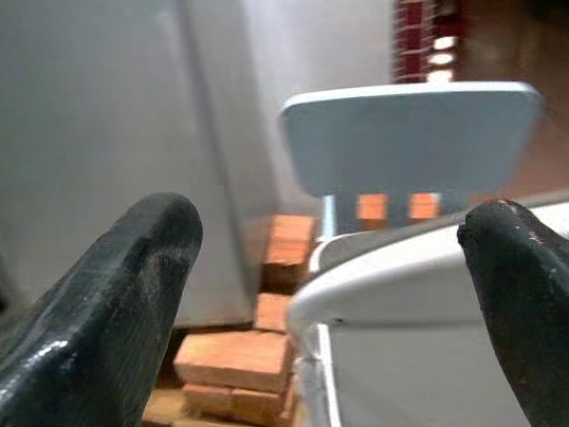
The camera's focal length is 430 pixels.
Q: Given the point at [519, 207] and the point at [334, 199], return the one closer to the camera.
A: the point at [519, 207]
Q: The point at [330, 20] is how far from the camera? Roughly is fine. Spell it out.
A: eighty-five centimetres
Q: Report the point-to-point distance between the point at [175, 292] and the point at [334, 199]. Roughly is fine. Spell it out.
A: sixty-three centimetres
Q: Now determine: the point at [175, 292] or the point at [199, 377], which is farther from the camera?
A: the point at [199, 377]
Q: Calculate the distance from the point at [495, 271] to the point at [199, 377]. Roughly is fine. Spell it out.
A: eighty-one centimetres
